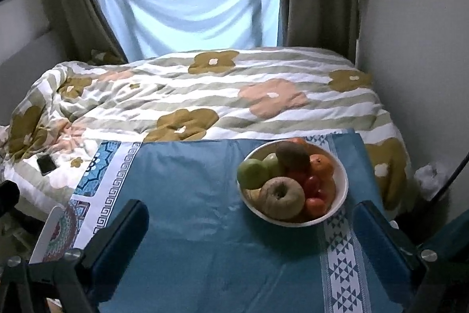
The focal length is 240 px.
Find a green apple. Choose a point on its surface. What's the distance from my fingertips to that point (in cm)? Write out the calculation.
Where the fingertips would meet: pixel (250, 200), depth ≈ 12.9 cm
Green apple: pixel (253, 173), depth ≈ 39.1 cm
Ahead = object depth − fingertip depth = 39.1 − 12.9 = 26.2 cm
Right of the fingertips ≈ 0.7 cm
Down from the fingertips ≈ 2.8 cm
Distance = √(ahead² + right² + down²) = √(26.2² + 0.7² + 2.8²) = 26.4 cm
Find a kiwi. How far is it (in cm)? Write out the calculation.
Location: (292, 155)
Edges: (276, 155), (309, 157)
Apparent size = √((309 − 276)² + (157 − 155)²) = 33 px
Physical size ≈ 5.7 cm
Depth = focal length × physical size / apparent size = 240 × 5.7 / 33 = 41.5 cm
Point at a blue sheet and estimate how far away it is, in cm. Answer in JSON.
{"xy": [220, 4], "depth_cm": 148.1}
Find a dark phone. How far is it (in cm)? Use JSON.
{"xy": [46, 164], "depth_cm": 76.8}
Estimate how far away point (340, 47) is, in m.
1.47
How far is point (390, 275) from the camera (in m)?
0.07
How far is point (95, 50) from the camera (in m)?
1.55
